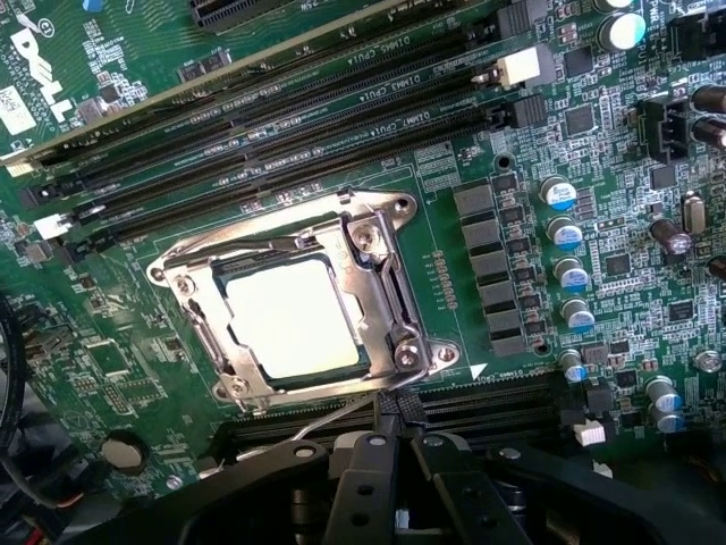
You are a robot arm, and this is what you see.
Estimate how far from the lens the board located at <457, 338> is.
Looks like 15.8 centimetres.
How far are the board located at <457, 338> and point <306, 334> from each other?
Just about 5.3 centimetres.
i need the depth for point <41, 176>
Roughly 15.7 centimetres.
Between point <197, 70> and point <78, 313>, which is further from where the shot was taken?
Point <78, 313> is farther.
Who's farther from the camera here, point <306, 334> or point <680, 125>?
Point <306, 334> is the farther one.
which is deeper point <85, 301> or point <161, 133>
I think point <85, 301>.
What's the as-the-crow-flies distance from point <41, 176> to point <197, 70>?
I get 7.4 centimetres.
